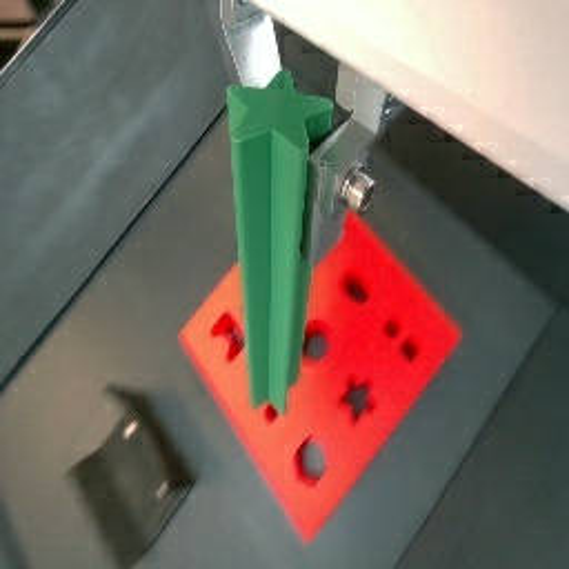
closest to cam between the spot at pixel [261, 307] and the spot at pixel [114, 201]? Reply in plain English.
The spot at pixel [261, 307] is in front.

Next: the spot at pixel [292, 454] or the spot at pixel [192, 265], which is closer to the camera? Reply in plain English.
The spot at pixel [292, 454] is the nearer one.

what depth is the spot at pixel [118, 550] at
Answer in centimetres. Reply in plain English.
It's roughly 40.1 cm from the lens.

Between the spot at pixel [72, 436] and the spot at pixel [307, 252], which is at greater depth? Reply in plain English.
The spot at pixel [72, 436], I'd say.

